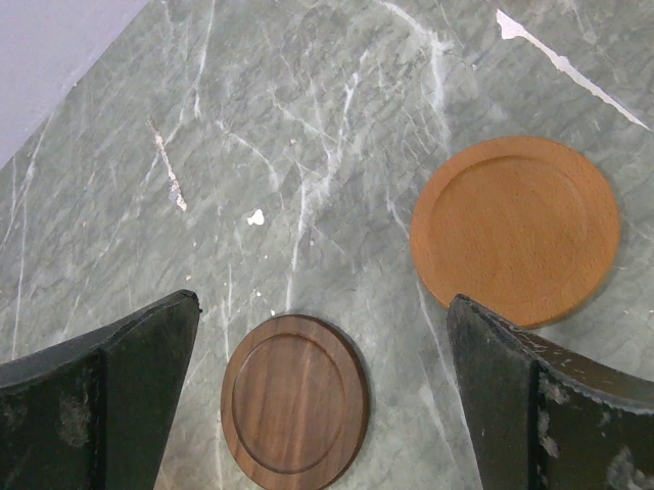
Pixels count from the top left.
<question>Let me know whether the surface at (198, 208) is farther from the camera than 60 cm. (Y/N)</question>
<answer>N</answer>
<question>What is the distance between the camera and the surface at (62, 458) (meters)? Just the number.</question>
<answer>0.078</answer>
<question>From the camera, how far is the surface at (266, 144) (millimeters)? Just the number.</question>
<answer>291</answer>
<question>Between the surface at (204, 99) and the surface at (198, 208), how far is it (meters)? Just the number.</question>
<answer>0.088</answer>
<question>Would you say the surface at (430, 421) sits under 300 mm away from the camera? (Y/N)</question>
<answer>Y</answer>
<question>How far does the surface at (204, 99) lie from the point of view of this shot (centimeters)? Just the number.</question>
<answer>33.3</answer>
